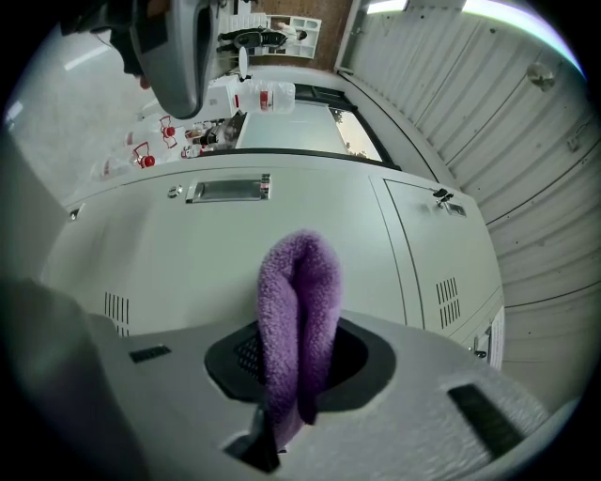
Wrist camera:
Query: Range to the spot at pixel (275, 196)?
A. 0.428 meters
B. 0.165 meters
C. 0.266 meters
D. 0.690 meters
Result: B.
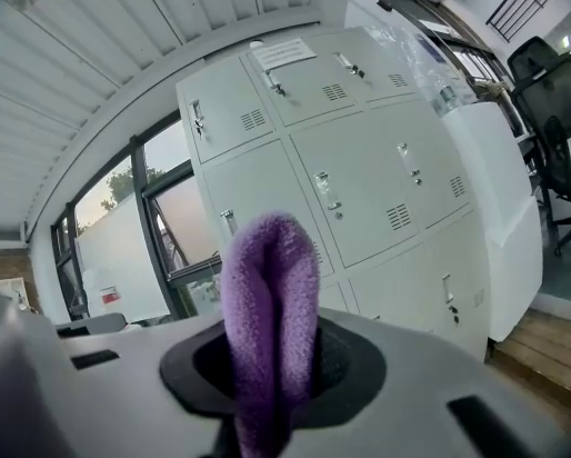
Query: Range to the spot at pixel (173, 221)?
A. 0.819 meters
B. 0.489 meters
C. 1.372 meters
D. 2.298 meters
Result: C.
